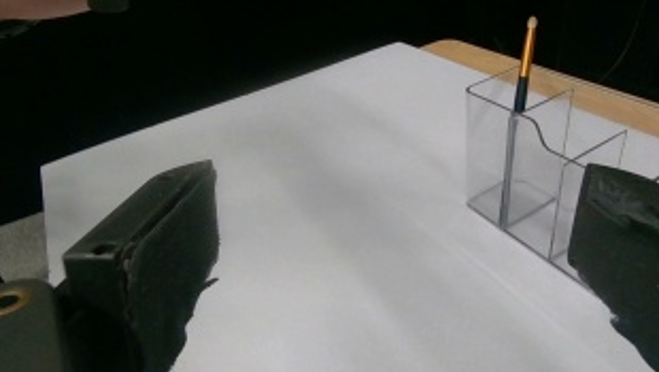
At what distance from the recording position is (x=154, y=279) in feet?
0.234

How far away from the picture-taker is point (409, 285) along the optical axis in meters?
0.313

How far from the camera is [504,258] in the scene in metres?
0.318

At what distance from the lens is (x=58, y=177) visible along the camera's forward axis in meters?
0.510

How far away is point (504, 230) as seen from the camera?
337 millimetres

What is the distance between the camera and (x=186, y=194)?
81 mm

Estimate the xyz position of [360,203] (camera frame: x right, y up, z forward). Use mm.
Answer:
(27, -14, 394)

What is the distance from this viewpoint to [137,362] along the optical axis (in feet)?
0.227

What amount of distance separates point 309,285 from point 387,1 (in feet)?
3.996

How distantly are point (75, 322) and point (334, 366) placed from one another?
23.1cm

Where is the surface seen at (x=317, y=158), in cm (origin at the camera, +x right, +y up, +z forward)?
(-1.1, 2.8, 45.9)

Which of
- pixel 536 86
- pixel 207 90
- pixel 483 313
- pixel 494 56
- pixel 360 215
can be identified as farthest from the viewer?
pixel 207 90

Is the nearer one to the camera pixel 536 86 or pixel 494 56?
pixel 536 86

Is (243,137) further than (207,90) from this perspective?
No

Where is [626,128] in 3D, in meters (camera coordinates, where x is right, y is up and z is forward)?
(0.184, 0.036, 0.277)

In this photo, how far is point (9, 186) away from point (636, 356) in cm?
153.5

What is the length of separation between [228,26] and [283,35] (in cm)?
15.7

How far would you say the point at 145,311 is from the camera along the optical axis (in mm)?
70

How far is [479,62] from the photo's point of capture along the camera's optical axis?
2.000 feet

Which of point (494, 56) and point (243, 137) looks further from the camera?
point (494, 56)

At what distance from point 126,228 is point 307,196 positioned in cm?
34.1

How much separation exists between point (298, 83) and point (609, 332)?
0.464 meters

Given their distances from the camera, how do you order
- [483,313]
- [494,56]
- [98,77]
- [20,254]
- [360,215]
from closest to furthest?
[483,313]
[360,215]
[494,56]
[98,77]
[20,254]
